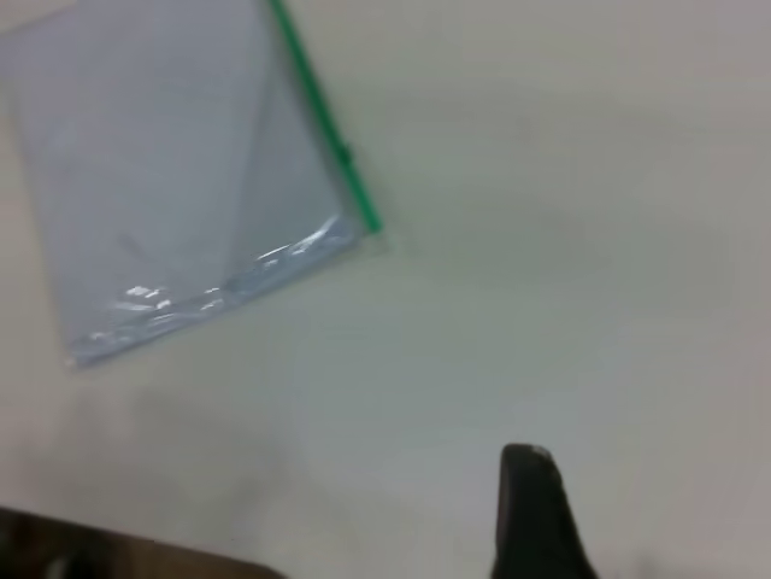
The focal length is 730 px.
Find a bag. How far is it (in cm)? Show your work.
Position in the image: (181, 181)
Endpoints: (32, 202), (321, 90)
Apparent size = sqrt((321 - 32)^2 + (202 - 90)^2) = 310 px
True size ≈ 22.8 cm
Distance = focal length * true size / apparent size = 730 * 22.8 / 310 = 53.7 cm
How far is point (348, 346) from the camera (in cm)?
47.2
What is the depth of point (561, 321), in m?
0.456
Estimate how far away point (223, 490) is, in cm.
45.2
